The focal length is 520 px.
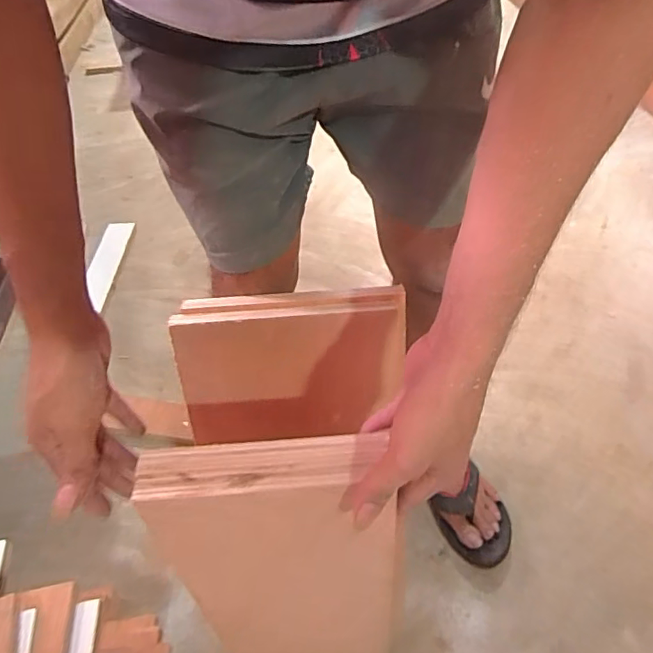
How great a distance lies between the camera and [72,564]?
2.983ft

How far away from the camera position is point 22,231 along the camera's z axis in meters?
0.348

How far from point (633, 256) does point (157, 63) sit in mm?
1222

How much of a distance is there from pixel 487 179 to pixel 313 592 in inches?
14.94

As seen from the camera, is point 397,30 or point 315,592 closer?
point 397,30

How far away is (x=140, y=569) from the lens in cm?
84.1

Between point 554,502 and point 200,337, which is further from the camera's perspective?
point 554,502

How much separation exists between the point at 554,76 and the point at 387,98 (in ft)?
0.646

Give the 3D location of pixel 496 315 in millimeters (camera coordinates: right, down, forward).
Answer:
(101, -7, 305)

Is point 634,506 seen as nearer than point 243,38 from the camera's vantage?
No

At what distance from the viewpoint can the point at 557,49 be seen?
0.275 meters

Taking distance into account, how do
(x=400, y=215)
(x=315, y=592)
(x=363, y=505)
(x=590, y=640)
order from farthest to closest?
(x=590, y=640)
(x=400, y=215)
(x=315, y=592)
(x=363, y=505)

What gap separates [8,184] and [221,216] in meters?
0.182

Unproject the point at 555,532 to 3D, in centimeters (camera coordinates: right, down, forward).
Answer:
(35.9, 32.1, 82.0)

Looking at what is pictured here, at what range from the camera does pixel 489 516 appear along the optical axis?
2.708 ft

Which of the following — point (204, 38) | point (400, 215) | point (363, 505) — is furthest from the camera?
point (400, 215)

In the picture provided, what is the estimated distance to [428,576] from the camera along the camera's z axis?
81.7cm

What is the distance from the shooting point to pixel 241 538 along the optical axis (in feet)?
1.365

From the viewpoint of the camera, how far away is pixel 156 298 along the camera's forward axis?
1.302 meters

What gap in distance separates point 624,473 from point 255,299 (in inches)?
29.01

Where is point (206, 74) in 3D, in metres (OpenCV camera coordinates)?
(-0.101, -0.212, 0.432)

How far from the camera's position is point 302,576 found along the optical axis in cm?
45.7

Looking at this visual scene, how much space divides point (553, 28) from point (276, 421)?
1.439ft
